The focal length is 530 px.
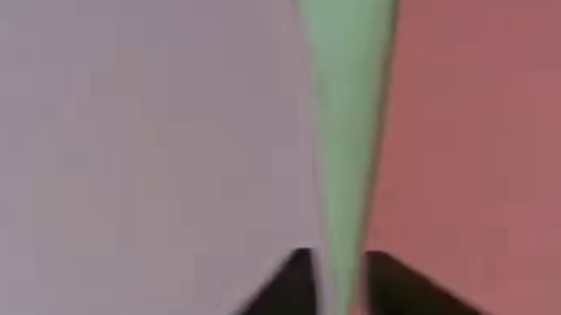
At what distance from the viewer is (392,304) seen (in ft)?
0.28

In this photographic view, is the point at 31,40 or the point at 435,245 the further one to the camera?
the point at 435,245

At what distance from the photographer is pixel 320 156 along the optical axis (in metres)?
0.17

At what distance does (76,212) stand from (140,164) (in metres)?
0.03

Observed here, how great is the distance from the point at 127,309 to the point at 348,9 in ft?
0.39

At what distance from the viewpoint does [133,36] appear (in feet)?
0.52

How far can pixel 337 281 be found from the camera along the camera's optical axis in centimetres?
18.3

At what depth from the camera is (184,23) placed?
0.16 metres

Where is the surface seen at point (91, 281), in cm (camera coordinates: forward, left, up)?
(17.2, 6.1, -4.0)

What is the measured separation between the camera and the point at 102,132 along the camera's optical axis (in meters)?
0.16

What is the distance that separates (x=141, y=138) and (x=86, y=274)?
0.05m

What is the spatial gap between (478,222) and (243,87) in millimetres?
96

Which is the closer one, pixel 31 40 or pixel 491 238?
pixel 31 40

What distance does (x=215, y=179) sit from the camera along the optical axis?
17.0 centimetres

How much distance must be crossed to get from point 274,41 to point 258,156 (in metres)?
0.04

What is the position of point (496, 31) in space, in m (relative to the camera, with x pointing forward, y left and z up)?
(0.173, -0.070, 0.041)

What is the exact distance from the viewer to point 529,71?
17.8cm

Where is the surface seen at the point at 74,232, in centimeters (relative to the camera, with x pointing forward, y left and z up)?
(16.8, 6.4, -2.4)

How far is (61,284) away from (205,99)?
76 mm

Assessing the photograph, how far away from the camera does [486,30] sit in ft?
0.56

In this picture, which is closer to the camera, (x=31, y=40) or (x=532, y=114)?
(x=31, y=40)
